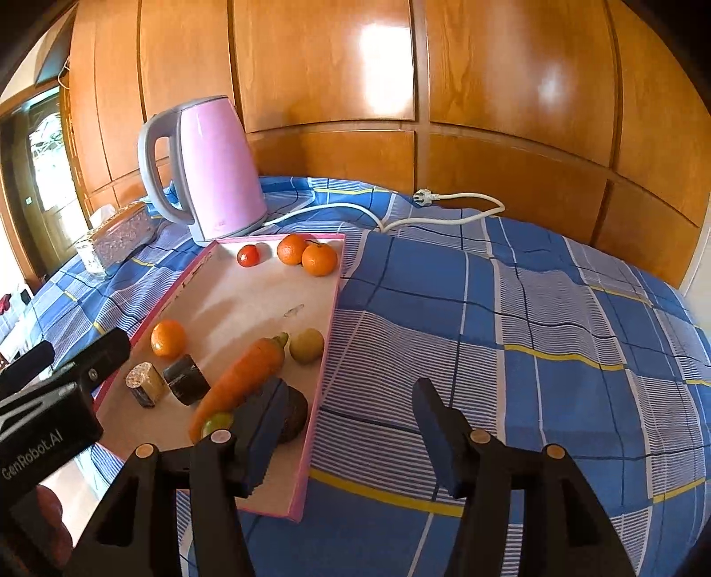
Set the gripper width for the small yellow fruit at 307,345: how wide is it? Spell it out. Three centimetres.
